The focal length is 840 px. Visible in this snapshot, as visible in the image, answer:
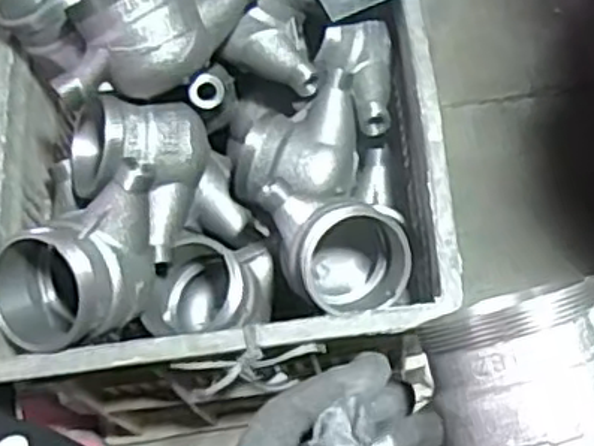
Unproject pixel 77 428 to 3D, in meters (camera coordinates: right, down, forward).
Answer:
(-0.209, 0.201, 0.894)

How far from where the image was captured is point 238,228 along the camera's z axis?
77.5cm

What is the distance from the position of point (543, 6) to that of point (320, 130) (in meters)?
0.515

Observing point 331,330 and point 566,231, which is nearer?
point 331,330

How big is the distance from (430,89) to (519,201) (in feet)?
1.047

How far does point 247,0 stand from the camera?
2.262ft

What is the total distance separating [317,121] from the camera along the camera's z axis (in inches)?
28.65

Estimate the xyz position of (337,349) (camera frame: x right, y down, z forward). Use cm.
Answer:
(3.0, 8.7, 59.2)

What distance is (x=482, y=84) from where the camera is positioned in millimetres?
1029

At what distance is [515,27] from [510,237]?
1.036 feet

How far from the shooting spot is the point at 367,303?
2.131 feet

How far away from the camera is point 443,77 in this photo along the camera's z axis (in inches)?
41.11

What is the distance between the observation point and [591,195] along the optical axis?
92.7 cm

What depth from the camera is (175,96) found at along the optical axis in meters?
0.706

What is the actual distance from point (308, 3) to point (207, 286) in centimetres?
27.1

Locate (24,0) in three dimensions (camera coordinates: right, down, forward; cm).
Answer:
(-22.8, -19.2, 75.9)

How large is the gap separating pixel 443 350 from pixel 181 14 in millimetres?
407

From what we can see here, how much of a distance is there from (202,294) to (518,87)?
1.605 feet

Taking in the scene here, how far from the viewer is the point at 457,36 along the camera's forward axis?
107.0 centimetres
